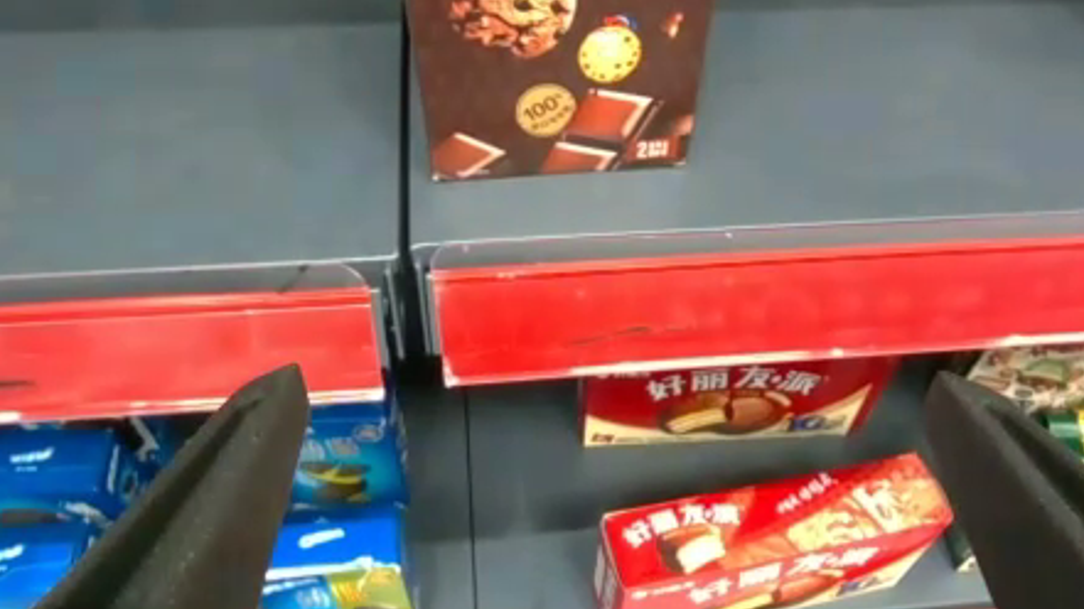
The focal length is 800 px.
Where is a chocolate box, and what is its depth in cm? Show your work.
Location: (559, 60)
Edge pixels: (421, 79), (699, 79)
Span in pixels = 699 - 421 = 278 px
Actual span ≈ 10.2 cm
Distance = focal length * actual span / span in pixels = 800 * 10.2 / 278 = 29.4 cm
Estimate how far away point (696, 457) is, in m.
0.726
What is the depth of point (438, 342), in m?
0.303
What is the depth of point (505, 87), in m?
0.290
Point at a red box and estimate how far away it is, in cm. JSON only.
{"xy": [718, 558], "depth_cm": 56.1}
